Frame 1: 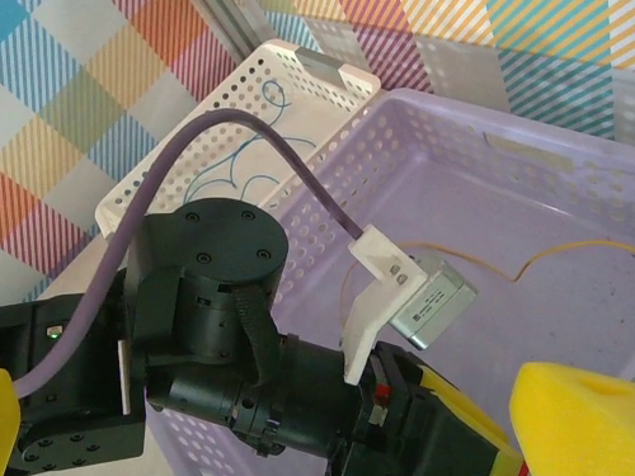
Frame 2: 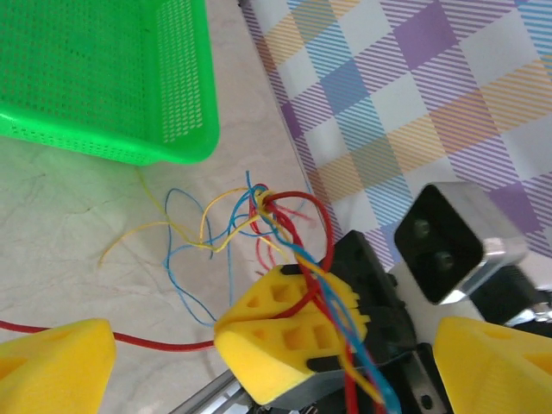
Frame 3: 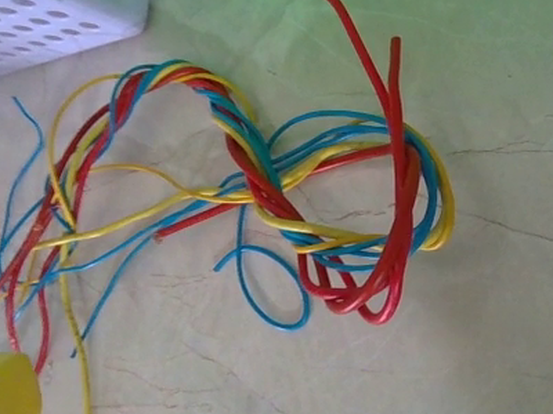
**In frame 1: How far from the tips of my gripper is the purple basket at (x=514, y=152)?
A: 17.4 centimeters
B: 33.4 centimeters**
B: 33.4 centimeters

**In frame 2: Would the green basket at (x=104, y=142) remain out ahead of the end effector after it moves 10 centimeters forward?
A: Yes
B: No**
A: Yes

